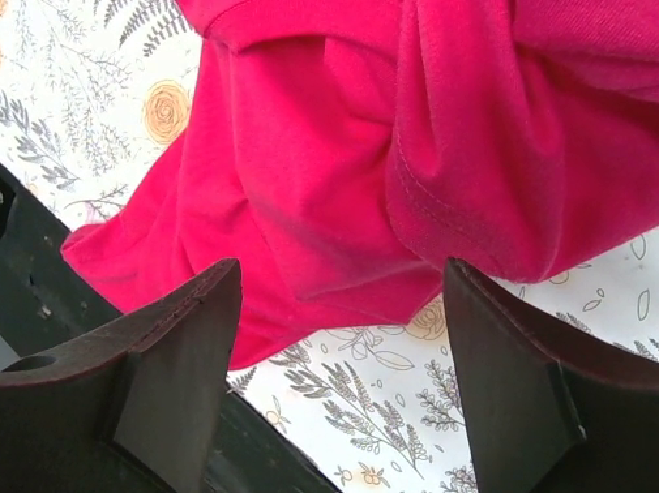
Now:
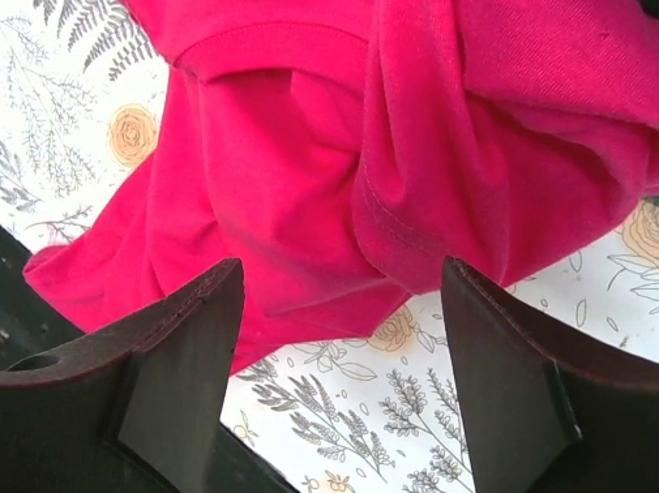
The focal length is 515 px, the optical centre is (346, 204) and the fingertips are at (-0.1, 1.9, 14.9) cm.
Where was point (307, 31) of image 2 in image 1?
out of view
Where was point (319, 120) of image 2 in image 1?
[353, 90]
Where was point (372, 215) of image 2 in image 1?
[406, 191]
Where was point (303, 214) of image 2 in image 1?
[335, 191]
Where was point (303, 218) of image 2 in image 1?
[335, 195]
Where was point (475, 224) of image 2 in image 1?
[523, 201]
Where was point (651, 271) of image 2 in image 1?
out of view
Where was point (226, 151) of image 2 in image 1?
[256, 125]
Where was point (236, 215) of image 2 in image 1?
[266, 193]
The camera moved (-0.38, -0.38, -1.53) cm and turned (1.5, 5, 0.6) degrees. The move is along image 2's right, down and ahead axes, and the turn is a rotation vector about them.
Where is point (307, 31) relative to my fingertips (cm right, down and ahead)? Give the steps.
In image 1: out of view, so can't triangulate
Estimated depth ≈ 21.0 cm
Right of the camera = (x − centre x) × depth ÷ focal length = (307 − 346) × 21.0 ÷ 515 = -1.6 cm
Down from the camera = (y − centre y) × depth ÷ focal length = (31 − 204) × 21.0 ÷ 515 = -7.1 cm
Offset = (right, down, depth) − fingertips = (-1.6, -7.1, 21.0) − (-0.1, 1.9, 14.9) = (-1.5, -9.0, 6.1) cm
Would closing now pinch that exact spot? no
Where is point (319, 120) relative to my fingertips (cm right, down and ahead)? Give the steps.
In image 1: (353, 90)
Lens distortion: small
Without the rotation = (353, 90) rotated by (-1.5, -5, -0.6) degrees = (307, 104)
Shift in y = 104 − 120 = -16 px
Pixels from centre = 104 − 204 = -100 px
Depth = (focal length × move down − pixels from centre × move ahead) ÷ shift = (515 × (-0.38) − (-100) × (-1.53)) ÷ (-16) = (-195.7 − 153) ÷ (-16) = -348.7 ÷ (-16) = 21.8 cm
Right of the camera = (x − centre x) × depth ÷ focal length = (319 − 346) × 21.8 ÷ 515 = -1.1 cm
Down from the camera = (y − centre y) × depth ÷ focal length = (120 − 204) × 21.8 ÷ 515 = -3.6 cm
Offset = (right, down, depth) − fingertips = (-1.1, -3.6, 21.8) − (-0.1, 1.9, 14.9) = (-1.0, -5.5, 6.9) cm
Would closing now pinch that exact spot? no
